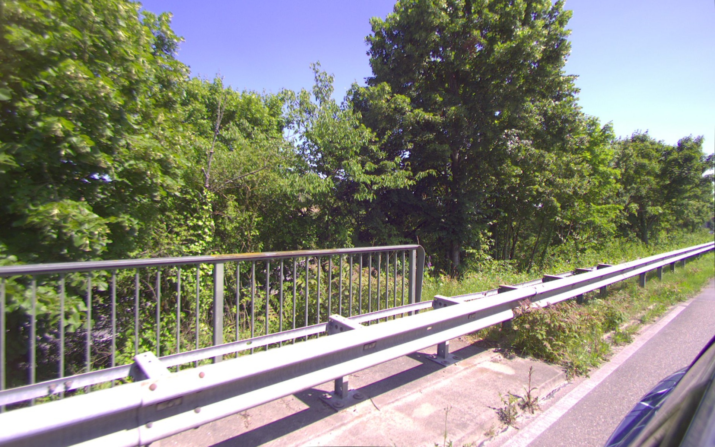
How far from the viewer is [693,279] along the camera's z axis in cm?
902

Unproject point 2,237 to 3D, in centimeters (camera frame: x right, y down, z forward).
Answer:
(-377, 19, 397)

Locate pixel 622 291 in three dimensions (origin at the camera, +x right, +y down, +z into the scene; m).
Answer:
(5.19, 1.33, 7.10)

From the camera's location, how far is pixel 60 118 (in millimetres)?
3317

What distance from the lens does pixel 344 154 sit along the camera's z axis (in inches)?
308

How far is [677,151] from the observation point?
83.8 feet

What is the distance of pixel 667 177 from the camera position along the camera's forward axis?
2776 centimetres

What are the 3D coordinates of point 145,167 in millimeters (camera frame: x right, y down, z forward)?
(-2434, -586, 4348)

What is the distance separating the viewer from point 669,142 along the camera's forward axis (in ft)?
90.2

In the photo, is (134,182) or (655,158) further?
(655,158)

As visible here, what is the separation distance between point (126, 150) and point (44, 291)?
1.66 meters

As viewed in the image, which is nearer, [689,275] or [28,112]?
[28,112]

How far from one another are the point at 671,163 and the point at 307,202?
28.6 meters

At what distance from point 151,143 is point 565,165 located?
14.7 m

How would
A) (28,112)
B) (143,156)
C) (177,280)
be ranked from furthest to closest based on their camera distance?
(177,280)
(143,156)
(28,112)

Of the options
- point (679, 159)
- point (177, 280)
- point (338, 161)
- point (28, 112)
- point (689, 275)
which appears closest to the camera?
point (28, 112)

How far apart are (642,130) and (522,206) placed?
70.5ft

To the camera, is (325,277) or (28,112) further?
(325,277)

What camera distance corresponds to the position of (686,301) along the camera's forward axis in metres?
7.18

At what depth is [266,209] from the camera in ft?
27.7

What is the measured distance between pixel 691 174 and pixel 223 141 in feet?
97.9

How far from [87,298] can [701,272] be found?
16.0 m

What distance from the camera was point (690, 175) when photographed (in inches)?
972
